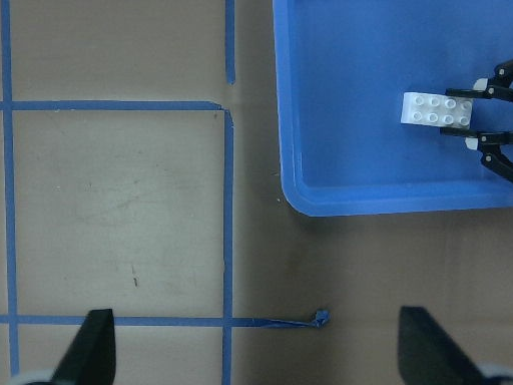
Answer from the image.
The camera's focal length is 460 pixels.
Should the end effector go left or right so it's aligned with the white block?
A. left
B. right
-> B.
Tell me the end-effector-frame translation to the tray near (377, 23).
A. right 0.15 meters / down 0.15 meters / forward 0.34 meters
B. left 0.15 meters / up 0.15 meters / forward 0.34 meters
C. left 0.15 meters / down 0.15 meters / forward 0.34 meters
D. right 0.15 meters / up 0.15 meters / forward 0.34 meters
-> D.
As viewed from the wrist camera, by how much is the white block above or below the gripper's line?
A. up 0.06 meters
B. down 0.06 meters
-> A.
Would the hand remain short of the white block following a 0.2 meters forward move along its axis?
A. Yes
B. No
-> A.
